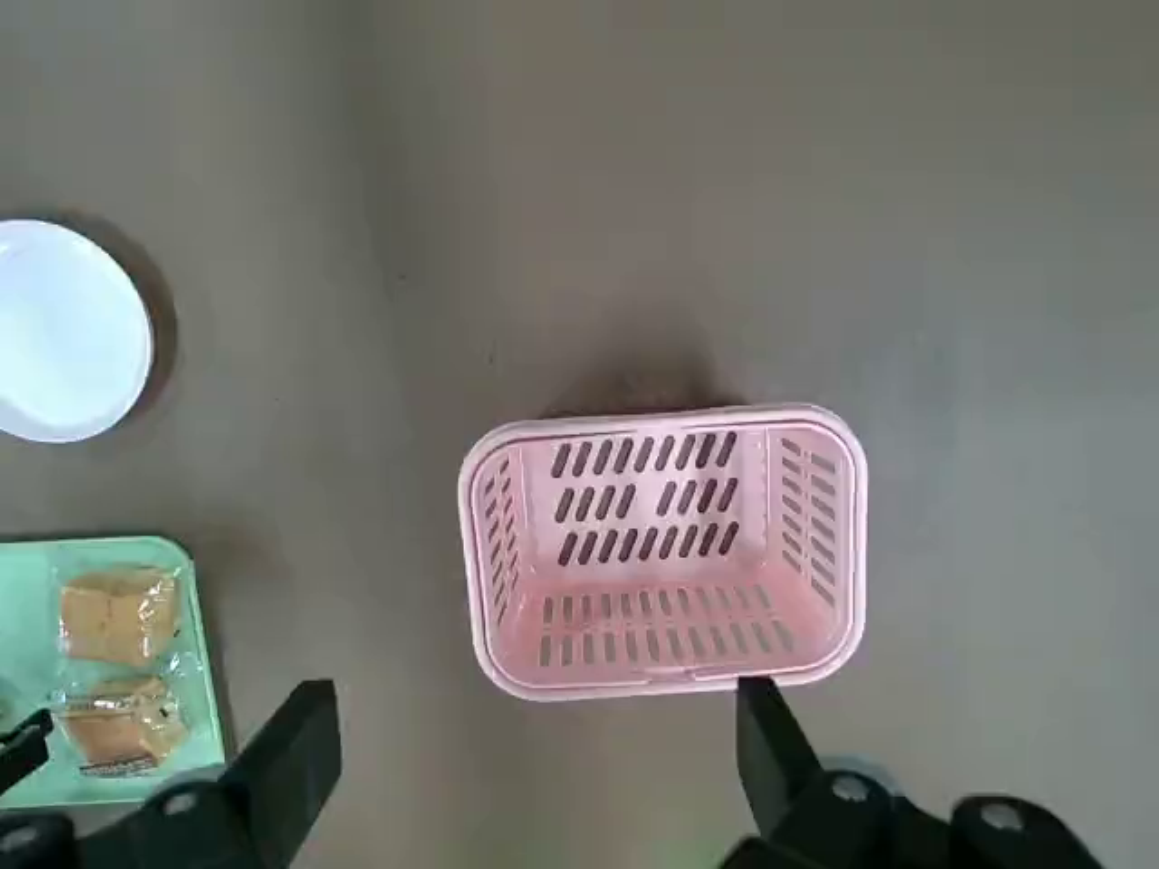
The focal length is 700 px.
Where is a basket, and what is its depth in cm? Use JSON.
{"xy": [661, 553], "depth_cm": 62.7}
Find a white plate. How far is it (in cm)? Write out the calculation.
Pixel: (75, 321)
Edges: (76, 234), (76, 439)
Span in the image = 439 - 234 = 205 px
Physical span: about 17.1 cm
Depth = focal length * physical span / span in the image = 700 * 17.1 / 205 = 58.4 cm
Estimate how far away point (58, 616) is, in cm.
64.9
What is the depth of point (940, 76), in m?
0.548
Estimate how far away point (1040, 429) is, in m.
0.605
